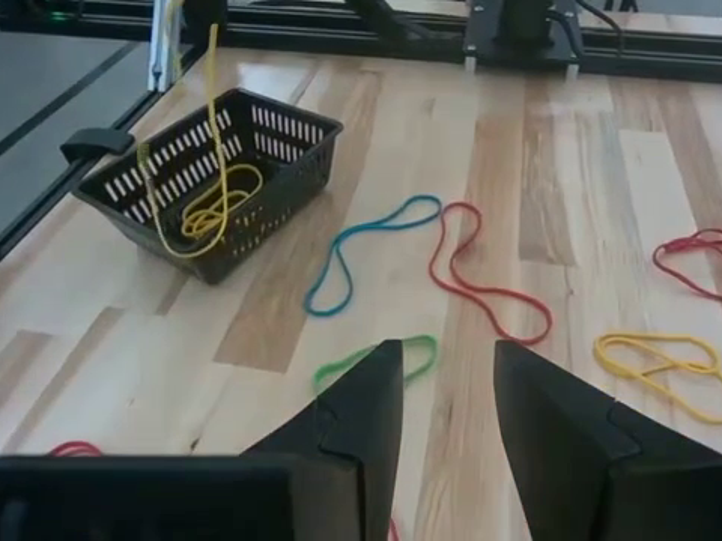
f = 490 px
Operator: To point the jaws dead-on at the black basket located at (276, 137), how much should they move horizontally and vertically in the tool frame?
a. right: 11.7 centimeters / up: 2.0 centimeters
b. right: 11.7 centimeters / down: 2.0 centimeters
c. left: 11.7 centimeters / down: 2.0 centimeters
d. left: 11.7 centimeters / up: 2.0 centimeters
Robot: d
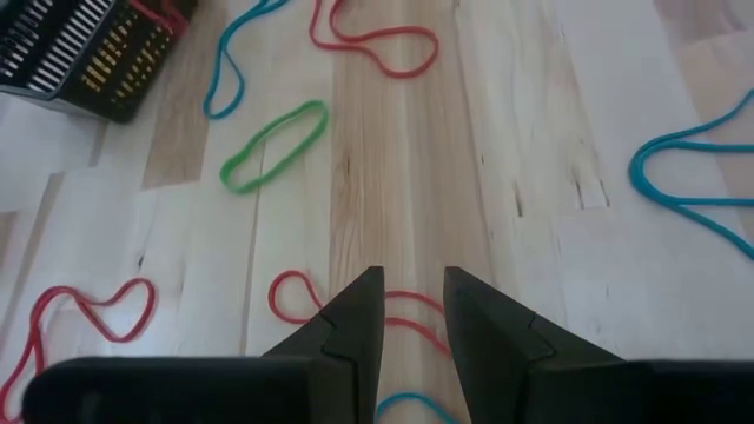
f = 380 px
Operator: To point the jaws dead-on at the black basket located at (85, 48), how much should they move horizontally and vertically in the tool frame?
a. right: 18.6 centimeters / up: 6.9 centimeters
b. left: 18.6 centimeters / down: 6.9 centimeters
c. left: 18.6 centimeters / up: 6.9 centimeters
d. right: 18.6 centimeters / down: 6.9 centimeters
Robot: c
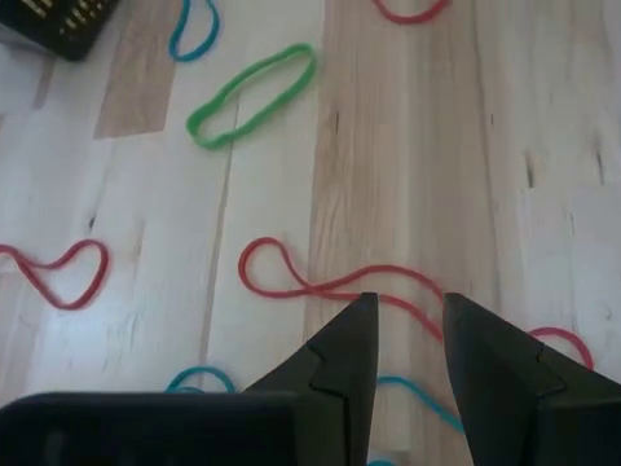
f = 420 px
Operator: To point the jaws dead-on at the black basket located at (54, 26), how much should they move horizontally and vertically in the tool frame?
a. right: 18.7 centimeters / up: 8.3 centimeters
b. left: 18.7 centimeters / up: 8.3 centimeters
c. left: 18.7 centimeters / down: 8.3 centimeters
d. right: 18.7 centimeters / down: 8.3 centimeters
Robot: b
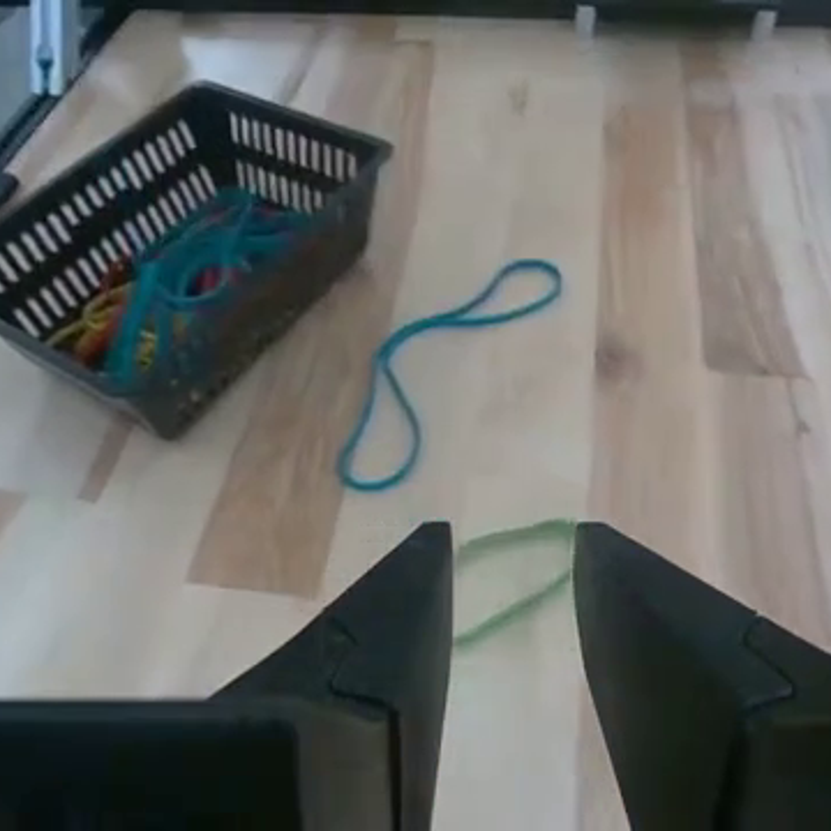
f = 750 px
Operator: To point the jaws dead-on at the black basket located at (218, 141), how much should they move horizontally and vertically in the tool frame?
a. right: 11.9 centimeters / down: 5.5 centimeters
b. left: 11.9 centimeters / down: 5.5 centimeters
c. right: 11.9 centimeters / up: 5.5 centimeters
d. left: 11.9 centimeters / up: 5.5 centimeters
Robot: d
